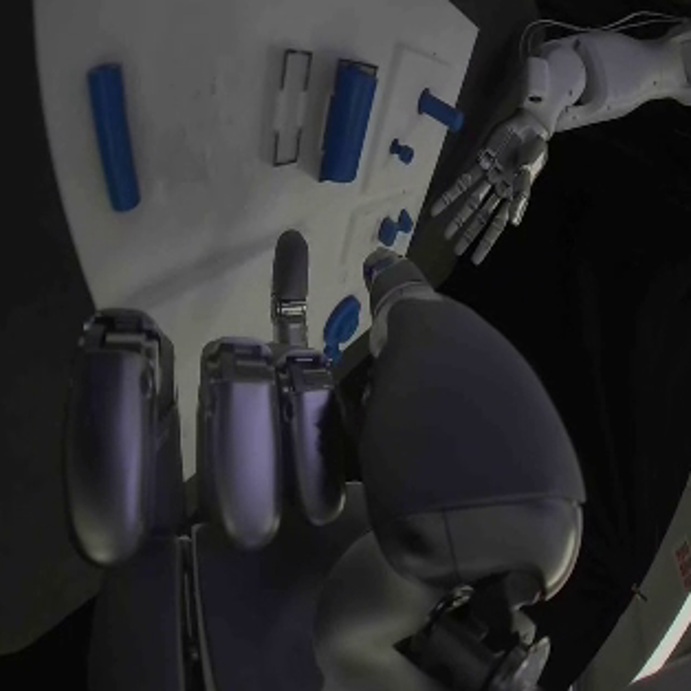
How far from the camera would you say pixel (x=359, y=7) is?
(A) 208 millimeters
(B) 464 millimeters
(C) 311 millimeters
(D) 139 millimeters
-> D
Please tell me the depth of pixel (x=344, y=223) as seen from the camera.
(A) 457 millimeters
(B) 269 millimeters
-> B
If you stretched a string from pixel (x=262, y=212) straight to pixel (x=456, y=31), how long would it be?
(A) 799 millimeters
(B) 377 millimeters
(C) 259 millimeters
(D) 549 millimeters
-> C
